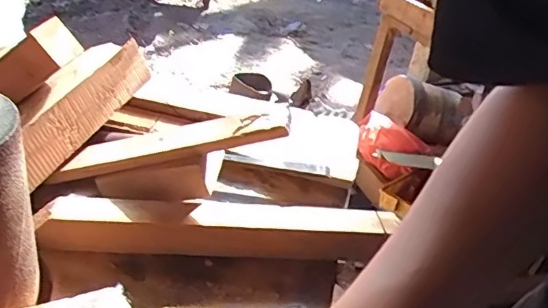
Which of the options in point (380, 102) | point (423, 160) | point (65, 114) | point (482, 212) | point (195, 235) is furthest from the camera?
point (380, 102)

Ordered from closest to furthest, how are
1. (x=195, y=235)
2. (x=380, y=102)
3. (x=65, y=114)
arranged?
(x=195, y=235) → (x=65, y=114) → (x=380, y=102)

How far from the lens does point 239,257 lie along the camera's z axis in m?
0.430

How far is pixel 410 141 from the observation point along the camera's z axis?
1.660 m

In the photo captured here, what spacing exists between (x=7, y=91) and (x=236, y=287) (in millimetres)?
288

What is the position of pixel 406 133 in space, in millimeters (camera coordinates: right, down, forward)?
(411, -64, 1672)

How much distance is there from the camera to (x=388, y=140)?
1.639 meters

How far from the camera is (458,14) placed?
267 millimetres

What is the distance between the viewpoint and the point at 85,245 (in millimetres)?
406

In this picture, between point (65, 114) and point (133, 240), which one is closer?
point (133, 240)

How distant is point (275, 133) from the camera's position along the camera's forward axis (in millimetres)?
423

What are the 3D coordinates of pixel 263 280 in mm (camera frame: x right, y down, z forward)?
(-9, 102, 416)

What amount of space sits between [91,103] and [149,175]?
0.356 feet

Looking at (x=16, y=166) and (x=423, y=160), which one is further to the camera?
(x=423, y=160)

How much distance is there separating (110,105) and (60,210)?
14.4 cm

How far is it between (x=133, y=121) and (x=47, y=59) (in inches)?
5.08

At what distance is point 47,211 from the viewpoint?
395mm

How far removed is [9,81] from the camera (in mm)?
469

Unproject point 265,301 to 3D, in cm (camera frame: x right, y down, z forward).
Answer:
(-0.7, 11.4, 39.8)

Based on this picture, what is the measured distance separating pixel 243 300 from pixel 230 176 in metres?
0.158

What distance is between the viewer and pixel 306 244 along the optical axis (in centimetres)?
43.4

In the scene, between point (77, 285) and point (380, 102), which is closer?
point (77, 285)

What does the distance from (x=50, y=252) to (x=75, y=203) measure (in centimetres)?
4.4
